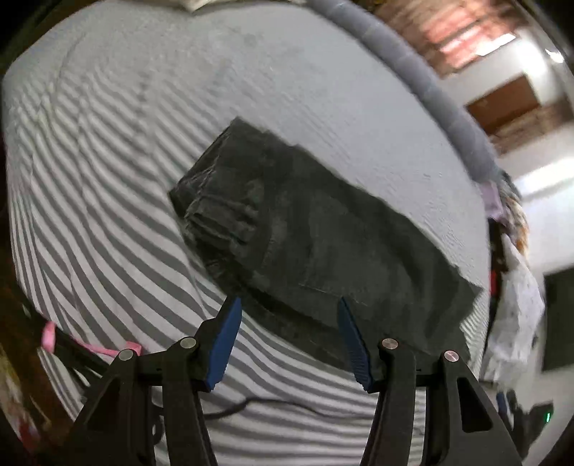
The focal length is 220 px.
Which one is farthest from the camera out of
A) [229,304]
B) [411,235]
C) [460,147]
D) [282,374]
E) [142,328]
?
[460,147]

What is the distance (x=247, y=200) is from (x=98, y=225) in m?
0.150

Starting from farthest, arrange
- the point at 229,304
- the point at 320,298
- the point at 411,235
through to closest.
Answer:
the point at 411,235 → the point at 320,298 → the point at 229,304

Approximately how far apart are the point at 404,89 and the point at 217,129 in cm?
87.0

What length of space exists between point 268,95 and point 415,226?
1.118 ft

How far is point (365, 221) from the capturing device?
0.300 m

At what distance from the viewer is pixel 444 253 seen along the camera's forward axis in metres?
0.427

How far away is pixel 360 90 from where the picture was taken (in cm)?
42.0

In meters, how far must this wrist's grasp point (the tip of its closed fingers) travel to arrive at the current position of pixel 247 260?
0.085

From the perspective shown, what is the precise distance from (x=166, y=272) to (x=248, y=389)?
12.1cm

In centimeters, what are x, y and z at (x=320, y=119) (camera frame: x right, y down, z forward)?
(5.1, -19.4, 30.9)

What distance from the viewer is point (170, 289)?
161 mm

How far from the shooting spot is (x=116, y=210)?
0.511 ft

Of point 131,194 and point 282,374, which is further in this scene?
point 282,374

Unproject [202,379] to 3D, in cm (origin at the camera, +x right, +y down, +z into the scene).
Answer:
(-3.0, 4.8, 6.2)

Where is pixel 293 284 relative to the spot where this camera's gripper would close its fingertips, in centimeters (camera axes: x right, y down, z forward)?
(0.6, 0.9, 9.6)

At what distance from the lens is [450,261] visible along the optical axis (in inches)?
17.26

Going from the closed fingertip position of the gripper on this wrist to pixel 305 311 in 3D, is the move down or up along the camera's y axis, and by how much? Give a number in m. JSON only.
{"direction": "down", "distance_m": 0.040}

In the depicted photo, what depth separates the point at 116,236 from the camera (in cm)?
15.2

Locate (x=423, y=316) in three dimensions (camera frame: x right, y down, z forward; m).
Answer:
(0.251, 0.138, 0.337)

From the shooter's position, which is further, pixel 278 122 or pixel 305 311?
pixel 278 122

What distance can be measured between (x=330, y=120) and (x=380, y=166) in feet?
0.394

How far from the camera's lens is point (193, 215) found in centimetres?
18.3

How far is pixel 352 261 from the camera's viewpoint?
0.895ft

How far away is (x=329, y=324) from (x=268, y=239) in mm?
121

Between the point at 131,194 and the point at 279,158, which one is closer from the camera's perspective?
the point at 131,194

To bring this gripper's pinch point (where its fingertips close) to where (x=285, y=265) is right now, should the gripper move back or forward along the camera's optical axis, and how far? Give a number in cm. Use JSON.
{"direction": "forward", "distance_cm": 9.4}
